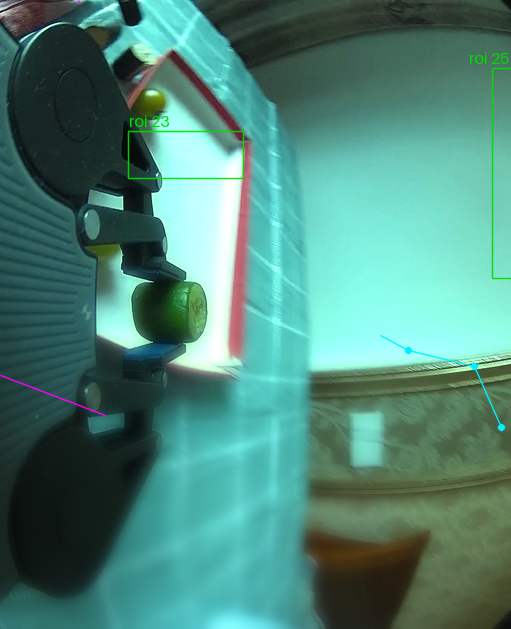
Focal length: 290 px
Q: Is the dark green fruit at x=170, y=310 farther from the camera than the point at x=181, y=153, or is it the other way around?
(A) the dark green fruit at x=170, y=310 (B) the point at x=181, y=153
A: (B)
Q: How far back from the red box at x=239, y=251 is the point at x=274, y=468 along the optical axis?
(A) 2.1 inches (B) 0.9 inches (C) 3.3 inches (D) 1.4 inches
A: (C)
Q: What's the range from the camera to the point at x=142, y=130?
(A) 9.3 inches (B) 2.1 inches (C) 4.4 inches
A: (A)
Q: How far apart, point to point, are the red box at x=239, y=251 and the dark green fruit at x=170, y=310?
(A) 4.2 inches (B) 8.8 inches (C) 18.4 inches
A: (B)
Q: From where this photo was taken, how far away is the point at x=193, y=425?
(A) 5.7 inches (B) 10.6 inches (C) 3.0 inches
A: (B)
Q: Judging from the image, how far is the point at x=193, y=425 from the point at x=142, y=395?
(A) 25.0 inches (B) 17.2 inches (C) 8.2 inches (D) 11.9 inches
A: (C)
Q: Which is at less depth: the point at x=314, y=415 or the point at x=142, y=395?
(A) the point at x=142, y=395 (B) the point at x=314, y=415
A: (A)
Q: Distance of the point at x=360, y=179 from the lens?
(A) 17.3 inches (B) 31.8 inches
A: (B)
